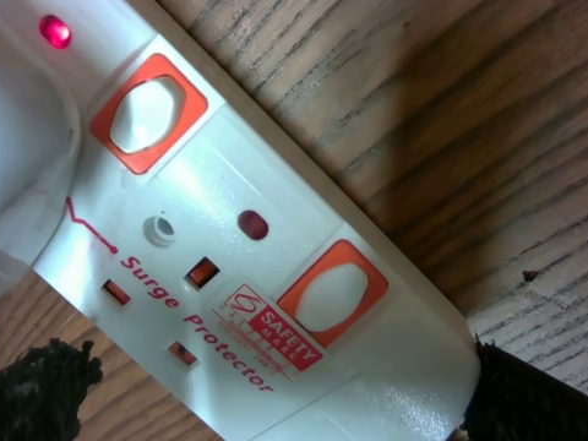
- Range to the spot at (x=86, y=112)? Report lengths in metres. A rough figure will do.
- 0.08 m
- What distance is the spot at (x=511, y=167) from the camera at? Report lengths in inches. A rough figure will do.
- 4 in
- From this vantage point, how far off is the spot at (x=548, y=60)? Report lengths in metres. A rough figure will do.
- 0.09 m
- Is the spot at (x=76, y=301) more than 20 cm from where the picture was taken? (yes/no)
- no
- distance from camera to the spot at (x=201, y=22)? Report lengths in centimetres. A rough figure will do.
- 9 cm
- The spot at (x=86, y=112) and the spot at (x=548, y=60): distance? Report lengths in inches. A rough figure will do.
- 4 in
